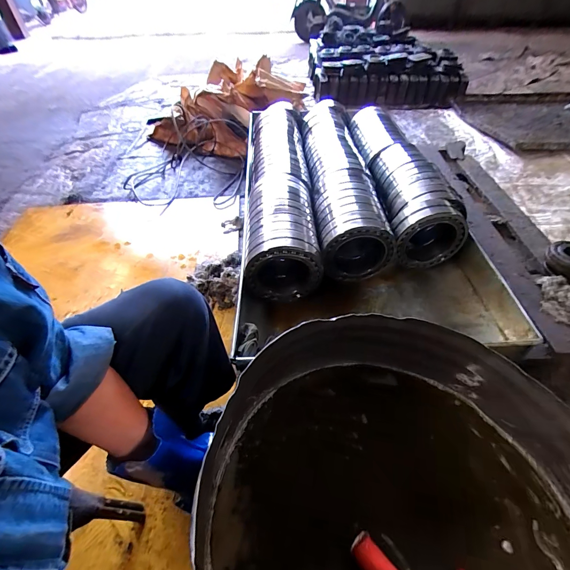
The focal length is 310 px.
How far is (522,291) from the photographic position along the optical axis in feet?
2.88

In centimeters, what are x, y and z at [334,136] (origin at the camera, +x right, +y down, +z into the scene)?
(19.1, -56.5, 116.9)

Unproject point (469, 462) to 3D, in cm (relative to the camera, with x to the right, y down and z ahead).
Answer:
(31.2, 30.0, 51.9)

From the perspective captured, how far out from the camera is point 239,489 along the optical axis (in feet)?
1.59

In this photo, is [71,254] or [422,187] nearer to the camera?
[422,187]

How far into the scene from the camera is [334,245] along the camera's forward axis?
822 mm

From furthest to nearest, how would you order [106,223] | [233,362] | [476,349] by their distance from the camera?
[106,223], [233,362], [476,349]

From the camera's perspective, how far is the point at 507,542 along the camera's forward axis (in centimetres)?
43.5

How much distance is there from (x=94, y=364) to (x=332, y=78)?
2.72m

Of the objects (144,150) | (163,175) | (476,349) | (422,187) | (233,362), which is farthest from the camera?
(144,150)

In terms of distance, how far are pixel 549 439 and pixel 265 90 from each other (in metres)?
2.32

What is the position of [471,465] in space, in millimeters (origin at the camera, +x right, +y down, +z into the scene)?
(314, 304, 515)

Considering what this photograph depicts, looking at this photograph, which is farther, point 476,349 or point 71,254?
point 71,254

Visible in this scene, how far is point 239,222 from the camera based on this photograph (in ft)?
4.17

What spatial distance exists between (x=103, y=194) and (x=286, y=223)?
1.32m

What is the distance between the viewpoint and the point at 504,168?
1.58 meters

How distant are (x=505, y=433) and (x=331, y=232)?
568mm

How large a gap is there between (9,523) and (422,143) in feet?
6.96

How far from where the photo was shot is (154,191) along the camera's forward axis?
1.59 metres

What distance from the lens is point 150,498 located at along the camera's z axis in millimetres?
672

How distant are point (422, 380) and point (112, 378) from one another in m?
0.56

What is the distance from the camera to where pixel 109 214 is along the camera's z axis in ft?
4.88

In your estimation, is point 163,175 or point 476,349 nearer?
point 476,349
